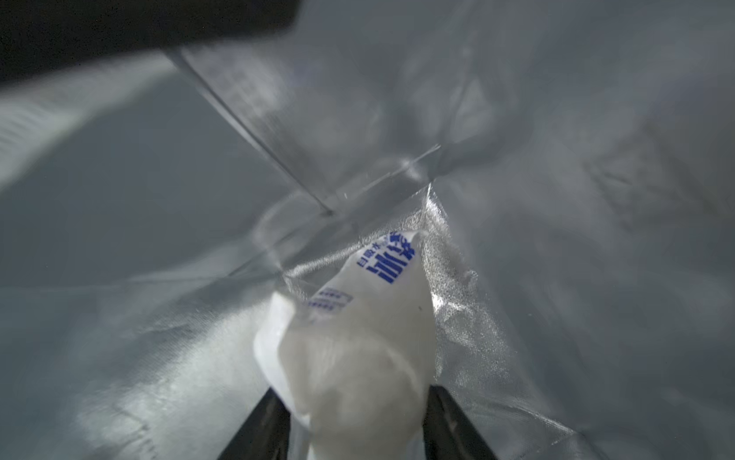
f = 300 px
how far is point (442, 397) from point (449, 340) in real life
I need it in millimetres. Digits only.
173
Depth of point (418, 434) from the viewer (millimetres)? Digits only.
83
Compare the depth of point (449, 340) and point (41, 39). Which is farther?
point (449, 340)
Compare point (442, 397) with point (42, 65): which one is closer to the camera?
point (42, 65)
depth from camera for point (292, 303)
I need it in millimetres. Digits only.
82
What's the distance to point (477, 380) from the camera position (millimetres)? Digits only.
246
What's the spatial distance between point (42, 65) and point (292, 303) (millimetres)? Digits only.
64
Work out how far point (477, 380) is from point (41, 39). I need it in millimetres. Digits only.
282
